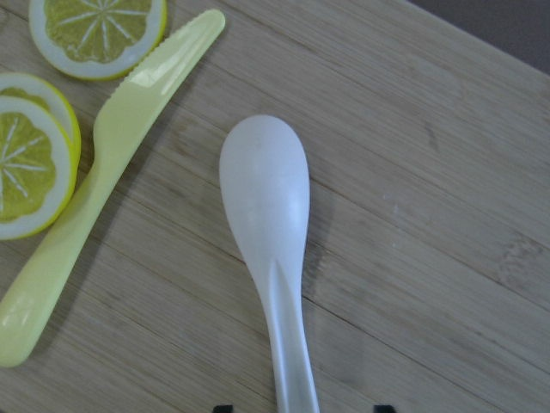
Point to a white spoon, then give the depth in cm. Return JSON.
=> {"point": [267, 215], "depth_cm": 15.9}
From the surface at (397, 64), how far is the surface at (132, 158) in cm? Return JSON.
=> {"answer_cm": 12.5}
